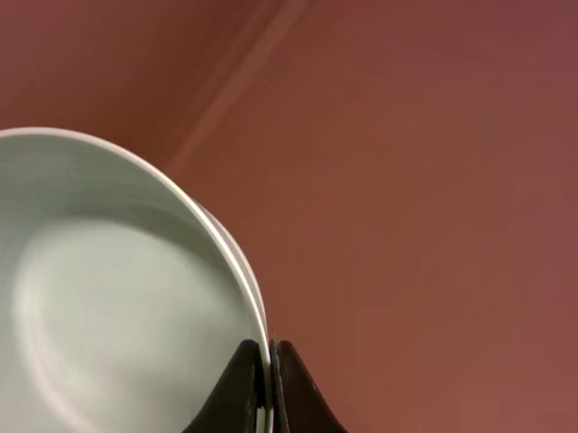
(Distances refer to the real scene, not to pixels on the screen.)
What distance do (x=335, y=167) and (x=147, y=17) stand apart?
0.264m

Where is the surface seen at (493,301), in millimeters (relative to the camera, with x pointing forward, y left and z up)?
(410, -207, -86)

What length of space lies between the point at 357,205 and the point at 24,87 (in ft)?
1.209

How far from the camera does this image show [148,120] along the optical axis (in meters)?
0.505

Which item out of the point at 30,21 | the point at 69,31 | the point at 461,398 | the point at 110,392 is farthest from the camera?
the point at 461,398

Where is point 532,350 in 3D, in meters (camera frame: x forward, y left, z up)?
(0.396, -0.238, -0.132)

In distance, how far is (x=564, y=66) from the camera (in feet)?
1.243

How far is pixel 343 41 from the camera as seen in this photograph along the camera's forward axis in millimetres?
469

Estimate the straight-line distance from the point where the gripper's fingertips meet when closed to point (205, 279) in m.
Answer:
0.047

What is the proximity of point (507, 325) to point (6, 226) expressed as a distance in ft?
1.423

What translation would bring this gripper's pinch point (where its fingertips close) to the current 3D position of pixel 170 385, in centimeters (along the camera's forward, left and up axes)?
(4.0, 3.5, -2.5)

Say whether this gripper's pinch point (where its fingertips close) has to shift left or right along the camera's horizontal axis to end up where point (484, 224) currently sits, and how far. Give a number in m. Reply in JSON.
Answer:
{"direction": "right", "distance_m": 0.206}

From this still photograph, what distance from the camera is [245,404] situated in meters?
0.062

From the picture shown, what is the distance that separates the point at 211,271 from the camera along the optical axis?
0.439 feet

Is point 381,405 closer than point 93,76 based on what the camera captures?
No

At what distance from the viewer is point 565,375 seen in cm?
38.6

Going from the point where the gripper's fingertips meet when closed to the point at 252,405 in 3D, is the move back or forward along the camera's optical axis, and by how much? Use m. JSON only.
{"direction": "back", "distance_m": 0.030}

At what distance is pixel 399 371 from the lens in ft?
1.488

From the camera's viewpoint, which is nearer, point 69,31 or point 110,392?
point 110,392

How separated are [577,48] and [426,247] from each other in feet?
0.754

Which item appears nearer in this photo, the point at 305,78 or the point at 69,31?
the point at 69,31

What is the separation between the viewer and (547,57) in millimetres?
384

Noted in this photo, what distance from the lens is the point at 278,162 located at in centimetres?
51.5

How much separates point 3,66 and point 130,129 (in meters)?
0.179

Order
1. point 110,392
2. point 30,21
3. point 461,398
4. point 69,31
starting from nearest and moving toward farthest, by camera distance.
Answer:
point 110,392, point 30,21, point 69,31, point 461,398

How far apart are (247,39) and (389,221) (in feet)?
0.963

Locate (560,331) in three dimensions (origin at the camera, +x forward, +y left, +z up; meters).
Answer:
(0.386, -0.258, -0.109)
